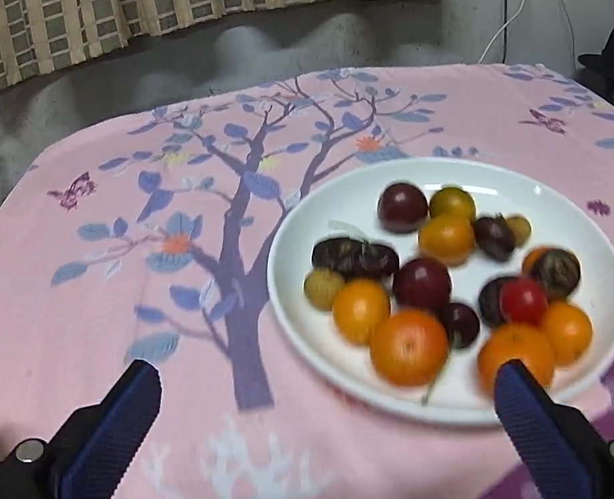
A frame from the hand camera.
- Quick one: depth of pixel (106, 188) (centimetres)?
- ~43.3 cm
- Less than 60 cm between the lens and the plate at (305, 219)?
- yes
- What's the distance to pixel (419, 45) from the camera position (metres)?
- ~1.008 m
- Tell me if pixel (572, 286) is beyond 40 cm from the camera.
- no
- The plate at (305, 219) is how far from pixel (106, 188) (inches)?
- ~10.3 in
